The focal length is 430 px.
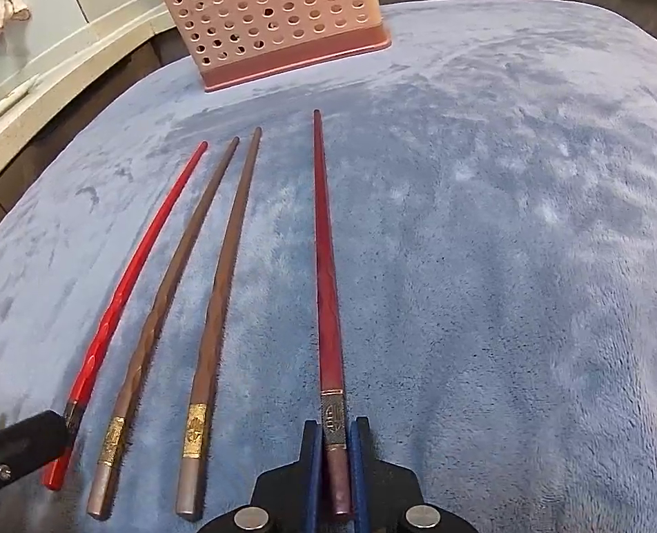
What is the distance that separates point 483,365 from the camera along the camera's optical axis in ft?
0.400

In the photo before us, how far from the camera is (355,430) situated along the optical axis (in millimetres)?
110

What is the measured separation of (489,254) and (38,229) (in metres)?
0.342

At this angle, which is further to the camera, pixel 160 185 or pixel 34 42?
pixel 34 42

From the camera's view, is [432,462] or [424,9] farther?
[424,9]

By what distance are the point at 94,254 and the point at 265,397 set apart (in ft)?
0.553

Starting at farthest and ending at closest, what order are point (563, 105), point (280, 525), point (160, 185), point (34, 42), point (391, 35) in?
point (34, 42) → point (391, 35) → point (160, 185) → point (563, 105) → point (280, 525)

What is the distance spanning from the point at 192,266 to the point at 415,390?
12.2cm

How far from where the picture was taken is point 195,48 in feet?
1.178

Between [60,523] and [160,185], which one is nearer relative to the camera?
[60,523]

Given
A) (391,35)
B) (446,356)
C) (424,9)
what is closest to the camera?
(446,356)

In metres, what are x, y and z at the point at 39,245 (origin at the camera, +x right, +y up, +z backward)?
(-0.225, 0.025, -0.280)

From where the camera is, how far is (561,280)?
134 mm

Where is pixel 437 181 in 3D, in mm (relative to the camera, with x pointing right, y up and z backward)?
(49, 39, -188)

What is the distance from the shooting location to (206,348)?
0.151m

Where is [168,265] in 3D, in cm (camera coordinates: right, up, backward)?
(-8.0, 0.2, -20.4)

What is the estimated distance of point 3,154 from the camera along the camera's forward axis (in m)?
0.418

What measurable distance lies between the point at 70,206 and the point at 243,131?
0.158m

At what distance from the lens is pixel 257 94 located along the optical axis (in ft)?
1.102

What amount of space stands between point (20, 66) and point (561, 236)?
116.8 centimetres

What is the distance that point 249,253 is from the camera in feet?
0.623

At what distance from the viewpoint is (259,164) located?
24.5 cm

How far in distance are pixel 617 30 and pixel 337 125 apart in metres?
0.334
